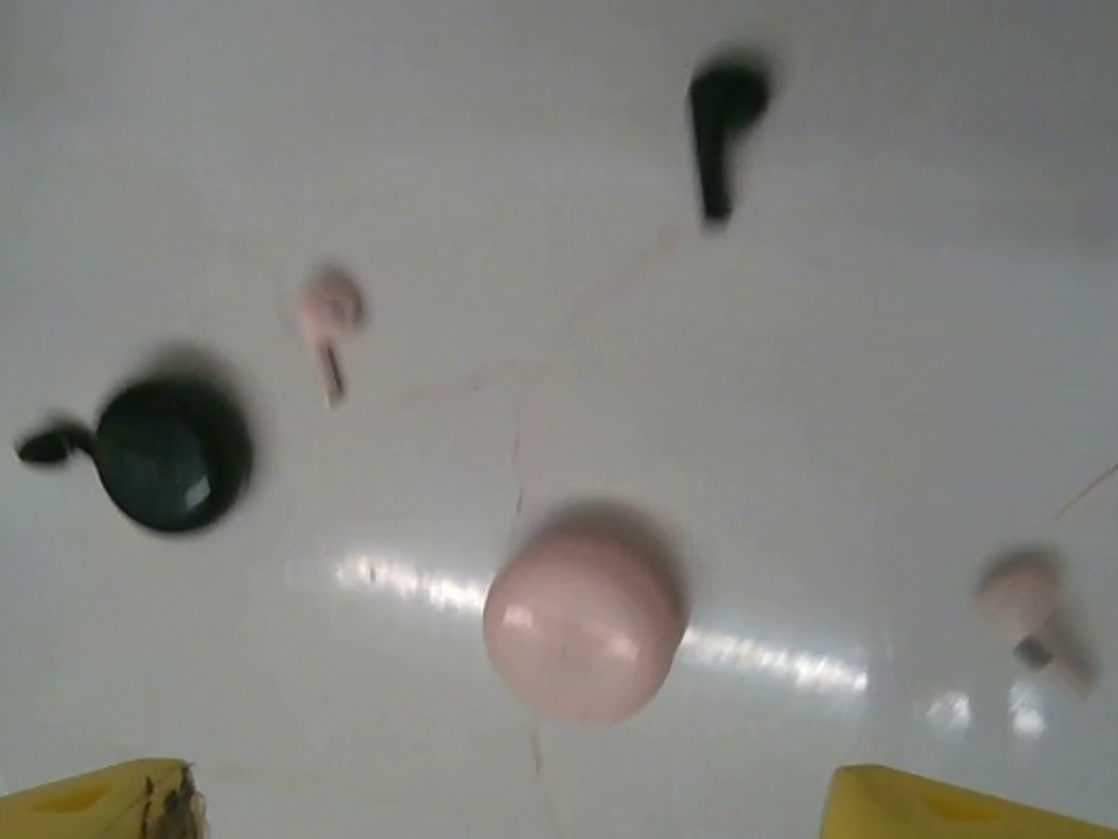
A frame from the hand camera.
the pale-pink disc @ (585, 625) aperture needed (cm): 4.8
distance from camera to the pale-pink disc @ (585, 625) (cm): 20.3
